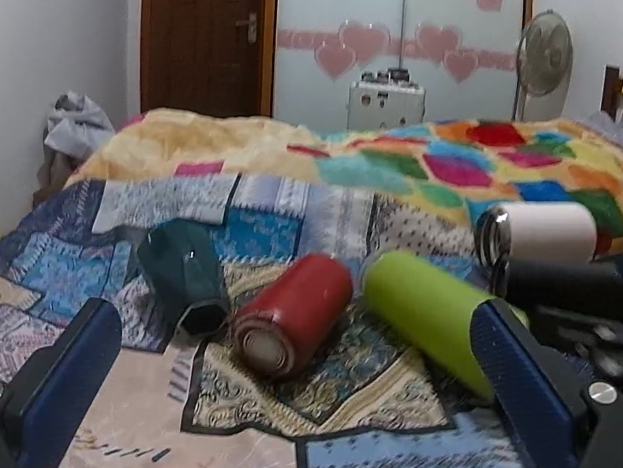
Which direction, left or right, must x grow across the image so that the dark green faceted cup at (187,282) gets a larger x than the black cup at (583,285)?
Answer:
Left.
To reach the dark green faceted cup at (187,282) starting at the red cup at (293,316), which would be the wrong way to move in the image, left or right?
Answer:
Right.
Seen from the camera, which direction should I sweep my arm to get from the lime green cup at (426,316) over to the white cup at (542,233): left or right?
Answer:
Right.
